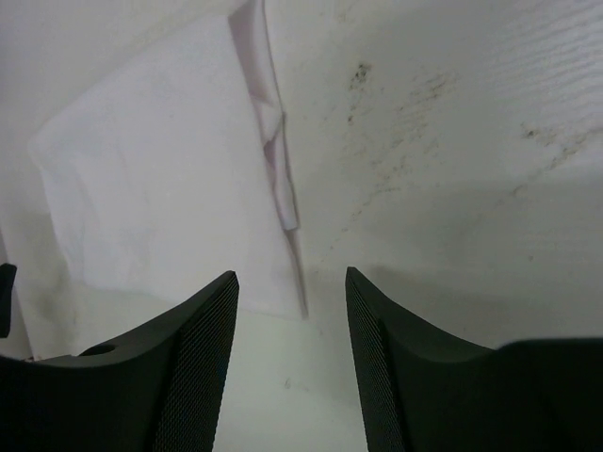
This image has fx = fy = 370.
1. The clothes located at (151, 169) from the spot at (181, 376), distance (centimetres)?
21.8 centimetres
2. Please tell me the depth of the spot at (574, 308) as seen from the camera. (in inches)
4.7 inches
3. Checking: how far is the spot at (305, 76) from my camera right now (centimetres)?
16.7 centimetres
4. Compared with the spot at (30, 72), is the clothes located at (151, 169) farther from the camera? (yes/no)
No
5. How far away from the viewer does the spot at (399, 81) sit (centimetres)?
14.0 centimetres
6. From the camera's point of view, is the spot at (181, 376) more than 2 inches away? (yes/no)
Yes
